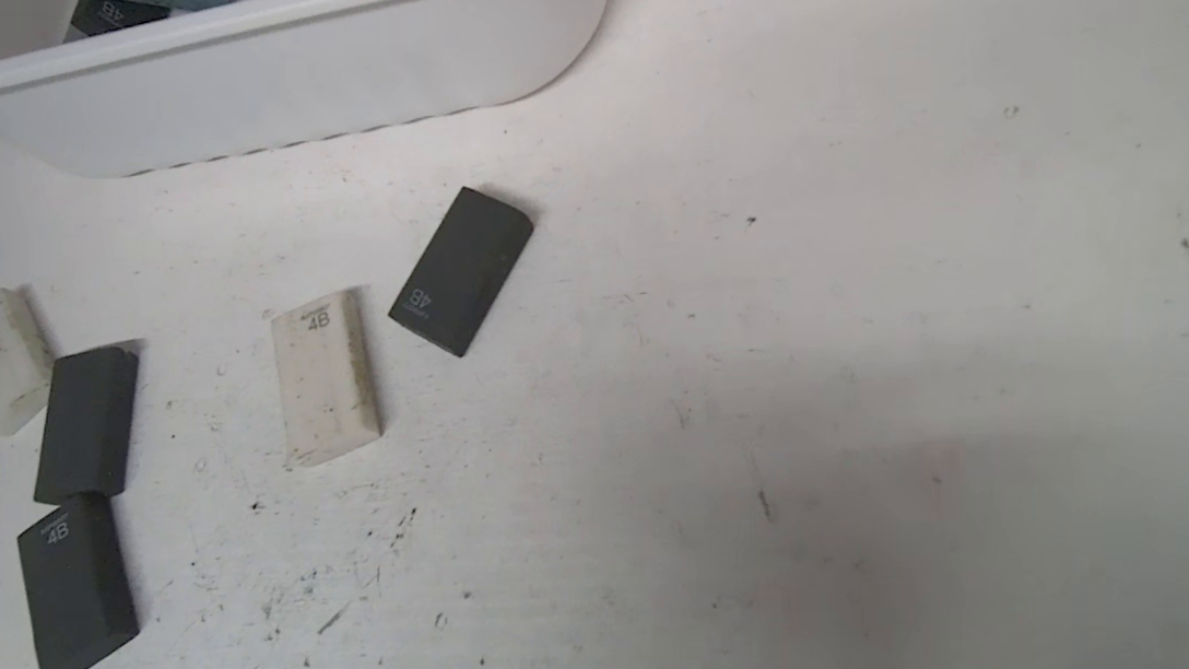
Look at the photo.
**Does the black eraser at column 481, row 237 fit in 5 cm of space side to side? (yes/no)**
Yes

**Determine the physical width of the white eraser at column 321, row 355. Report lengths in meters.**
0.028

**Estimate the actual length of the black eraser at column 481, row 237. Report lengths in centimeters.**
4.5

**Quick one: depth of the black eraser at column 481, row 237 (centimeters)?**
22.2

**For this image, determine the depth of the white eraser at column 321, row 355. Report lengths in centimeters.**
22.0

